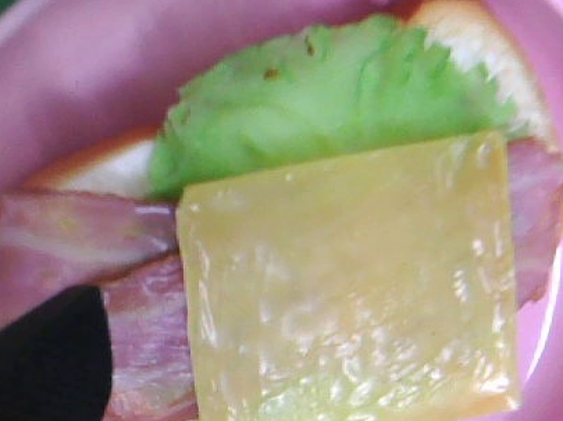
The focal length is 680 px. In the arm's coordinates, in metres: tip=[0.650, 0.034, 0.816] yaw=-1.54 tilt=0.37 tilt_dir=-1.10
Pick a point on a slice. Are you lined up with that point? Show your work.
Slice: at (351, 292)
Where the gripper would land: (291, 237)
Gap right in the image ≈ 0.016 m
Gap up in the image ≈ -0.015 m
Image right, in the arm's axes = (cos(yaw), sin(yaw)) = (cos(-1.54), sin(-1.54)) = (0.031, -1.000)
Image up, in the arm's axes = (-sin(yaw), cos(yaw)) = (1.000, 0.031)
Move = gap right · image right + gap up · image up = 0.016 · (0.031, -1.000) + (-0.015) · (1.000, 0.031) = (-0.015, -0.016) m
New position = tip + move = (0.650, 0.034) + (-0.015, -0.016) = (0.635, 0.018) m
Length of the move = √((-0.015)² + (-0.016)²) = 0.022 m
Lined up (within 0.02 m)? 0.022 ≥ 0.02, so no
